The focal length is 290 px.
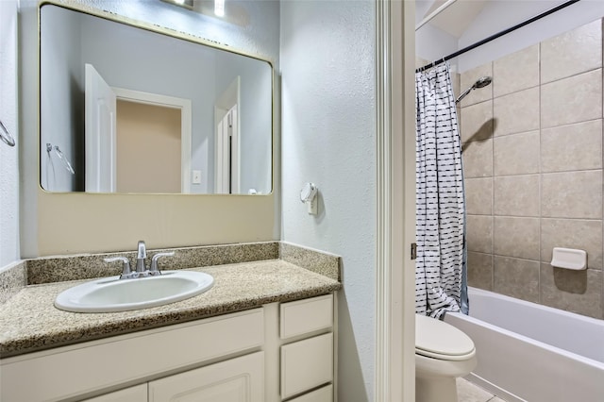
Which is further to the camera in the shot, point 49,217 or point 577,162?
point 577,162

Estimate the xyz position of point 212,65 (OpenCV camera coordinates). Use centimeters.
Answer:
(-44, -67, 142)

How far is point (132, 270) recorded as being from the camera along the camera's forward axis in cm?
120

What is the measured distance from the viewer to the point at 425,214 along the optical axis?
6.18 ft

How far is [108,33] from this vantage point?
3.97 feet

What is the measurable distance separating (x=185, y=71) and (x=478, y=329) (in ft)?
6.94

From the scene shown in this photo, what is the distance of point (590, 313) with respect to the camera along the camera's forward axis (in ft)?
5.88

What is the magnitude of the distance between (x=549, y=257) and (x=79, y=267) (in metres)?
2.70

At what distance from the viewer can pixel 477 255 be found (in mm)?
2404

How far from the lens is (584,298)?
1813 mm

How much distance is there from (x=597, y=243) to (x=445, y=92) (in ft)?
4.31

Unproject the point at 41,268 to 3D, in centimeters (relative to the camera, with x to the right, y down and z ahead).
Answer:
(-96, 25, 106)

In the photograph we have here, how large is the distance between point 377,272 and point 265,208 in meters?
0.76

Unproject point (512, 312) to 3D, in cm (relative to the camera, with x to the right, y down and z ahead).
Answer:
(153, 81, 209)

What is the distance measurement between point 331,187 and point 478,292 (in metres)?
1.90

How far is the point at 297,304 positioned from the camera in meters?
1.02

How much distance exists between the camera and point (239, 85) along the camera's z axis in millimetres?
1489

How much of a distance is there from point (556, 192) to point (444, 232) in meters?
0.79

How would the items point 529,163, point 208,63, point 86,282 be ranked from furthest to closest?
point 529,163, point 208,63, point 86,282

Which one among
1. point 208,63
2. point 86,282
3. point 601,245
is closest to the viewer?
point 86,282

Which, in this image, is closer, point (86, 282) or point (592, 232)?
point (86, 282)

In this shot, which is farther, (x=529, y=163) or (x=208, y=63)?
(x=529, y=163)

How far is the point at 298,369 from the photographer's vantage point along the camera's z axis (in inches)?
40.3
